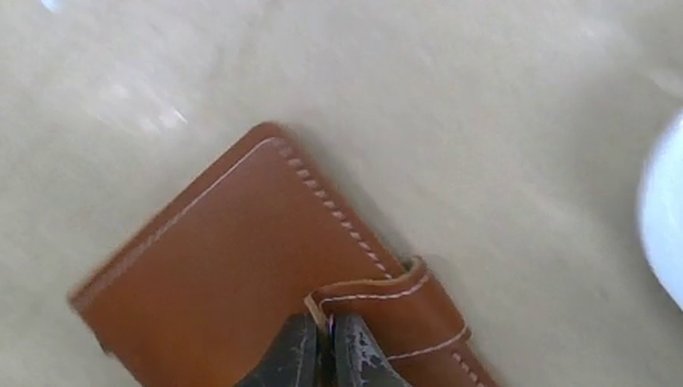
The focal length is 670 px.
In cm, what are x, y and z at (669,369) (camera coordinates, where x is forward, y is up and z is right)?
(13.9, -3.7, 6.9)

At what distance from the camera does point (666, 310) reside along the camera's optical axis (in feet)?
0.44

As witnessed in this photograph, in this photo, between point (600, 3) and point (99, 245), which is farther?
point (99, 245)

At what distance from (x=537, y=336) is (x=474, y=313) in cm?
1.4

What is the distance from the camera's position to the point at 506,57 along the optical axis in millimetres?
127

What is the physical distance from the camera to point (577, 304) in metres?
0.14

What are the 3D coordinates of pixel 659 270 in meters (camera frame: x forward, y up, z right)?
(0.092, -0.011, 0.044)

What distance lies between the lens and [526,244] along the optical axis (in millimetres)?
137

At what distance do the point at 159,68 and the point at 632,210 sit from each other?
0.10 m

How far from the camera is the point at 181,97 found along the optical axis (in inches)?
5.57

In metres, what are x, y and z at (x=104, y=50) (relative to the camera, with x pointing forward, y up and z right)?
(0.142, 0.030, -0.050)

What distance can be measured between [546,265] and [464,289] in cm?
1.7

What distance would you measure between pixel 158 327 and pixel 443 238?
6.4 centimetres

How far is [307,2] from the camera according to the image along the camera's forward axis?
0.13 m

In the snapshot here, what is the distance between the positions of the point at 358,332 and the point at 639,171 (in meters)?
0.06

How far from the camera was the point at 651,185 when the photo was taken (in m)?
0.09

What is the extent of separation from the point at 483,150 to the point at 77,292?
0.310 ft

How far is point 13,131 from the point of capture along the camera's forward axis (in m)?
0.15

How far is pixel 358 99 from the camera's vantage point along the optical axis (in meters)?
0.14

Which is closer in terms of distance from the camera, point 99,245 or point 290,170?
point 290,170
